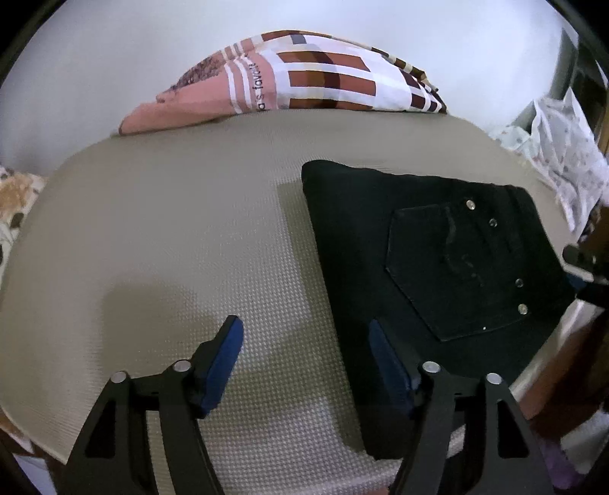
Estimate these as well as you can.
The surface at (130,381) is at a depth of 2.4 in.
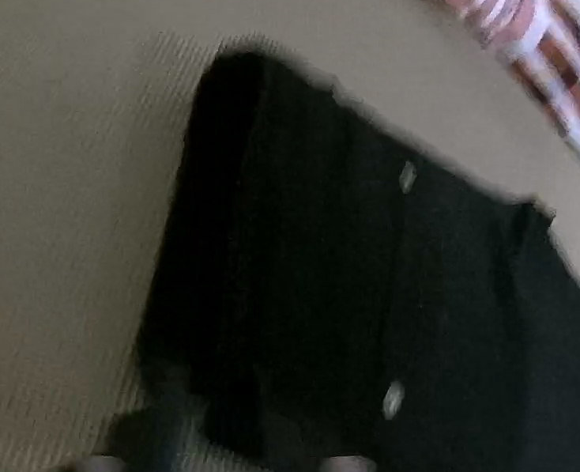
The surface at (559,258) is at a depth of 14.9 in.
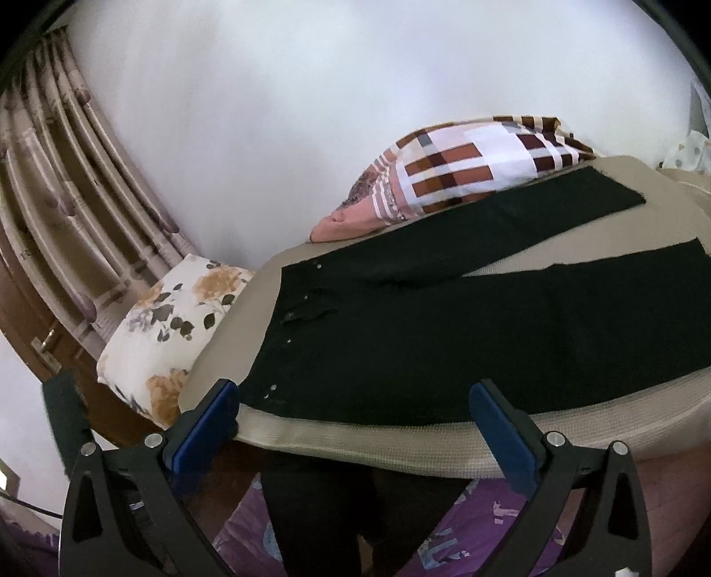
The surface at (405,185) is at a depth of 20.6 in.
